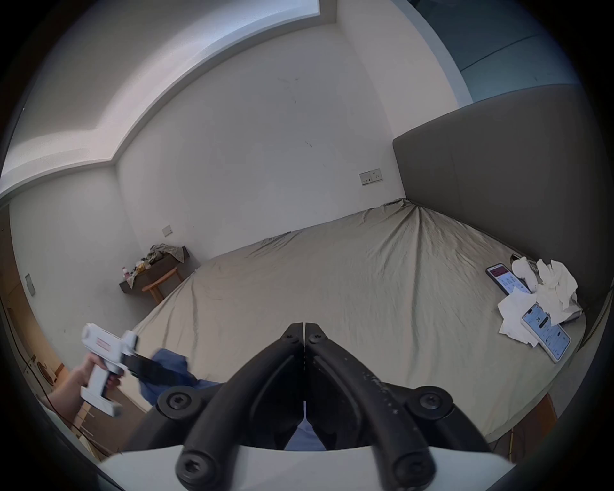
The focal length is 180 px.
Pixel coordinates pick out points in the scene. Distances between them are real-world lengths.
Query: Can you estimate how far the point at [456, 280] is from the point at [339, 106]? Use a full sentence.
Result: The distance from the point at [339, 106] to the point at [456, 280] is 56.2 inches.
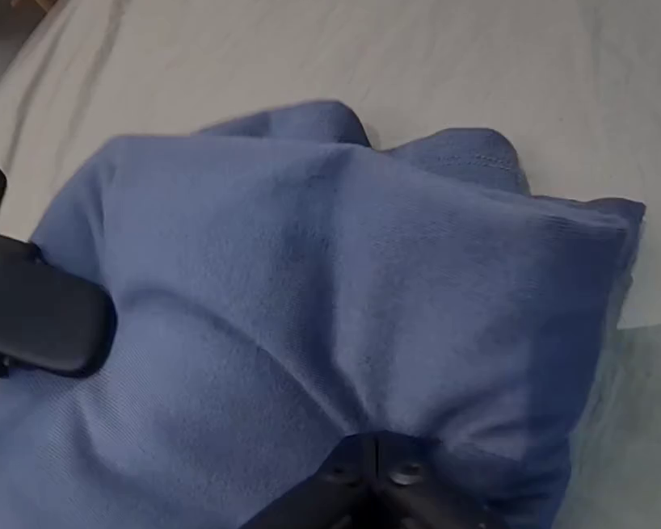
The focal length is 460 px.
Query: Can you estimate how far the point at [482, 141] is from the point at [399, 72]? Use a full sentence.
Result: The distance from the point at [399, 72] to the point at [482, 141] is 2.3 inches.
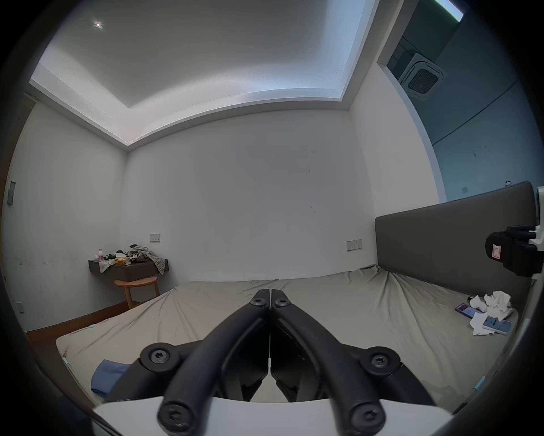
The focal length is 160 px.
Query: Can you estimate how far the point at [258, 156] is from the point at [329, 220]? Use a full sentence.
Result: The distance from the point at [329, 220] to the point at [258, 156] is 38.3 inches.
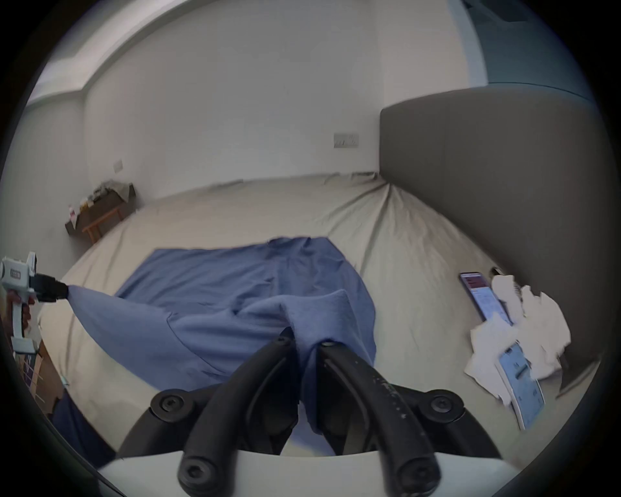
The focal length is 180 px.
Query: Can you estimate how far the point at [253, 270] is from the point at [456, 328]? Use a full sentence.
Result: The distance from the point at [456, 328] to the point at [253, 270] is 16.5 inches.
